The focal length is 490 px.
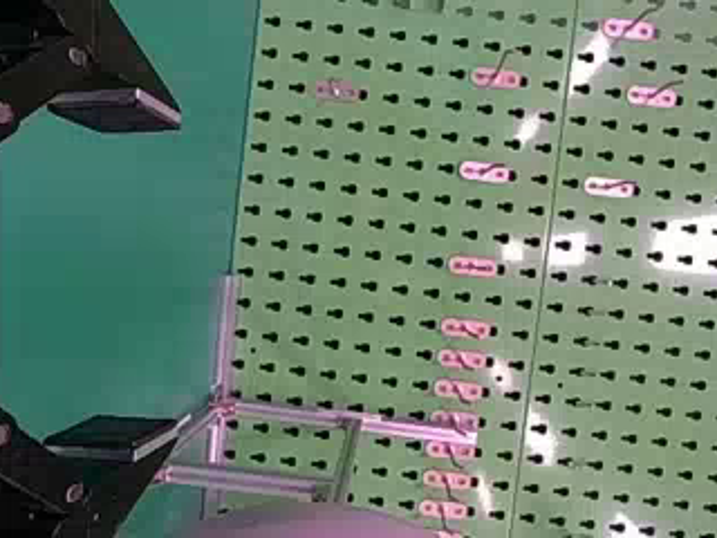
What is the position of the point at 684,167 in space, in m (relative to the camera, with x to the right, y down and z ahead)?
(0.519, -0.163, 0.728)

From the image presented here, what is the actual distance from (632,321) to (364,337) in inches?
17.06

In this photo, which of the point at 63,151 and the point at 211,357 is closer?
the point at 63,151

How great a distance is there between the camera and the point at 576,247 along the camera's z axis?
0.747m

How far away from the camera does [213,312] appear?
0.749 meters

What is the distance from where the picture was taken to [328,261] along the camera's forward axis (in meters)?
0.779

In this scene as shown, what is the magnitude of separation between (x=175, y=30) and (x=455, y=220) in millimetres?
455

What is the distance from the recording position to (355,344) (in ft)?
2.556

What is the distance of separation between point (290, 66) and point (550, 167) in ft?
1.447

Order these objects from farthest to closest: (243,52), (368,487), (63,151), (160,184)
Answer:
(368,487), (243,52), (160,184), (63,151)

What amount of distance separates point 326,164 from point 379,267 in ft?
0.605

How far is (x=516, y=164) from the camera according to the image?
750 millimetres

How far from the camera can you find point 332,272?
2.556ft

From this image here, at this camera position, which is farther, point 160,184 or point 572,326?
point 572,326

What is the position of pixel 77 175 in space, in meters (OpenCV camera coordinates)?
(-0.233, -0.077, 0.420)

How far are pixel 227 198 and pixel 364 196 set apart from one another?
208 mm

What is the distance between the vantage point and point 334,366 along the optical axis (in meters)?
0.784

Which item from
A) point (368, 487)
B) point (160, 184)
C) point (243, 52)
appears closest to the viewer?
point (160, 184)

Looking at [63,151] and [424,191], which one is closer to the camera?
[63,151]

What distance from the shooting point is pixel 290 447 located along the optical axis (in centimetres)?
79.5

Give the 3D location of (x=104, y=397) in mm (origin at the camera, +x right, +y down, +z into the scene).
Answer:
(-247, 126, 489)

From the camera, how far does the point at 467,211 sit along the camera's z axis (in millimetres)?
759

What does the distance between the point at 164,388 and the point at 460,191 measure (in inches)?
19.90
